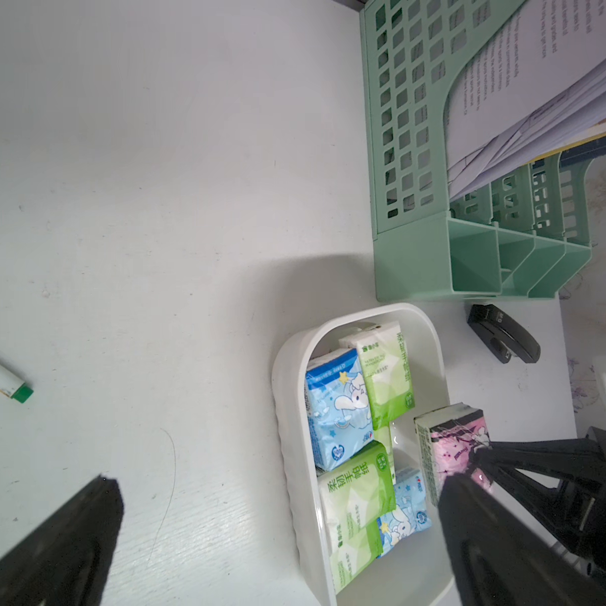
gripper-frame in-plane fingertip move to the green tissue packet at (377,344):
3.1 inches to the right, 2.8 inches down
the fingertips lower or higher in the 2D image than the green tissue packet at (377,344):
lower
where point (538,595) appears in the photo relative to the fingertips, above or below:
below
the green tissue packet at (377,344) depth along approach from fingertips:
6.9 inches
